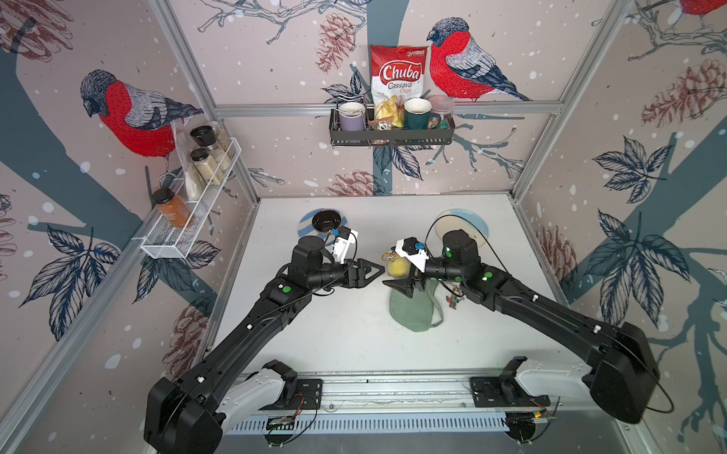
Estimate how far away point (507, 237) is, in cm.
108.4
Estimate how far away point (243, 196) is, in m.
1.207
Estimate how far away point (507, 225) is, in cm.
113.5
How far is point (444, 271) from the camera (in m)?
0.639
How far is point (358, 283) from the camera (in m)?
0.627
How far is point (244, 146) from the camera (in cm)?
108.5
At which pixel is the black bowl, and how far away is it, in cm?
(323, 218), 107.6 cm
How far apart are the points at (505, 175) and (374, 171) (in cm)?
59.5
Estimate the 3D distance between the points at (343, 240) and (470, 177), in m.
0.811
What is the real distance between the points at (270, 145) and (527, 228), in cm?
112.3
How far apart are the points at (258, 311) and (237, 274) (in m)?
0.557
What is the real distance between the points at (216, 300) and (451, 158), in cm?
106.7
